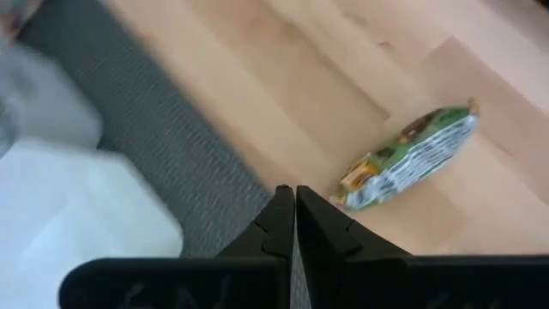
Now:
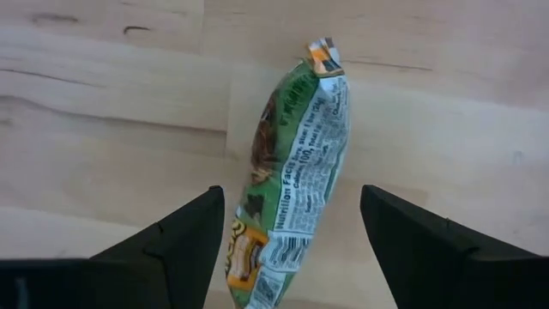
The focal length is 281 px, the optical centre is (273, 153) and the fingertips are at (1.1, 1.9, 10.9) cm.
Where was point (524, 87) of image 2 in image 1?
out of view
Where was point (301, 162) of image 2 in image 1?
[424, 149]
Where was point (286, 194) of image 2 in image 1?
[406, 159]
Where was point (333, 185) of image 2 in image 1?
[427, 175]
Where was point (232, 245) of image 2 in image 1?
[353, 168]
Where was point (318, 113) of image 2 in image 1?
[454, 129]
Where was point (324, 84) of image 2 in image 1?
[469, 117]
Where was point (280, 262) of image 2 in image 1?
[378, 189]
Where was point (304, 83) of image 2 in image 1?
[460, 111]
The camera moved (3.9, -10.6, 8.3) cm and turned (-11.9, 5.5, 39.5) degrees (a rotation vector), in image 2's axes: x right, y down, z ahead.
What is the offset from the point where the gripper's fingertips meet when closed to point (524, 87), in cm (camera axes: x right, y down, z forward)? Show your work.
Same point in image 1: out of view, so can't triangulate
Depth by eye ≈ 11.4 cm
Right of the camera = (x - centre x) × depth / focal length = (524 - 273) × 11.4 / 281 = 10.2 cm
Down from the camera = (y - centre y) × depth / focal length = (87 - 153) × 11.4 / 281 = -2.7 cm
From the fingertips = (right, down, depth) - fingertips = (10.2, -2.7, 11.4) - (1.1, 1.9, 10.9) = (9.1, -4.6, 0.5) cm
Between the fingers? no
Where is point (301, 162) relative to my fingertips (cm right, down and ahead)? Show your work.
Same point in image 1: (424, 149)
Lens distortion: small
Corrected for the turn = (424, 149) rotated by (11.9, -5.5, -39.5) degrees = (344, 6)
Parallax in y = 6 - 162 = -156 px
Pixels from centre = 6 - 153 = -147 px
Depth = (focal length × move down - pixels from centre × move ahead) / parallax = (281 × (-10.6) - (-147) × 8.3) / (-156) = (-2978.6 - (-1220.1)) / (-156) = -1758.5 / (-156) = 11.3 cm
Right of the camera = (x - centre x) × depth / focal length = (301 - 273) × 11.3 / 281 = 1.1 cm
Down from the camera = (y - centre y) × depth / focal length = (162 - 153) × 11.3 / 281 = 0.4 cm
From the fingertips = (right, down, depth) - fingertips = (1.1, 0.4, 11.3) - (1.1, 1.9, 10.9) = (0.0, -1.5, 0.4) cm
Between the fingers? maybe
